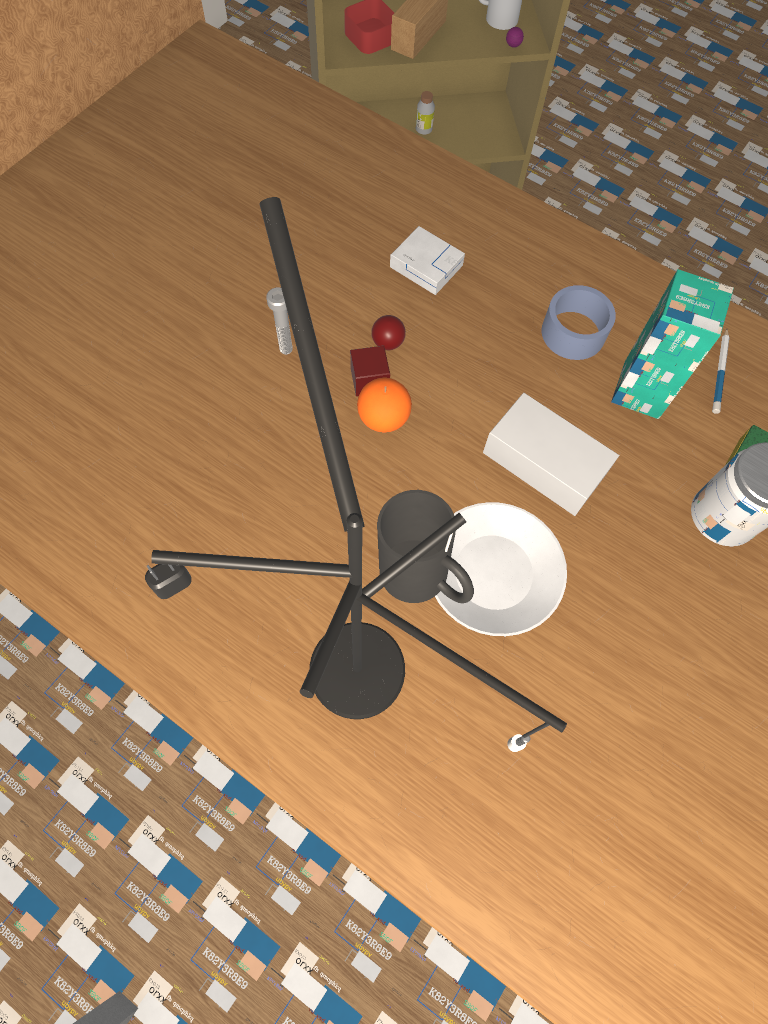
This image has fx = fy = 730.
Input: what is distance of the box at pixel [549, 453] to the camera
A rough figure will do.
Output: ~919 mm
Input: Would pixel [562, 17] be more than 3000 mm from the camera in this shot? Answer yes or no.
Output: No
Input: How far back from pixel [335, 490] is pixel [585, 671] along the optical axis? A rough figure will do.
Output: ~428 mm
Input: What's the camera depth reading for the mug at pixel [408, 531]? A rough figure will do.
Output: ~738 mm
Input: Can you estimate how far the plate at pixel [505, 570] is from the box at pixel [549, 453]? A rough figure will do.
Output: ~157 mm
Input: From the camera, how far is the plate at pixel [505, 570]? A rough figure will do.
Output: ~911 mm
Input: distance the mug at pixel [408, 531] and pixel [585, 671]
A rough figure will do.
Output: ~303 mm
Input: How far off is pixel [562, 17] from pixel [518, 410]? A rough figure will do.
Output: ~1186 mm
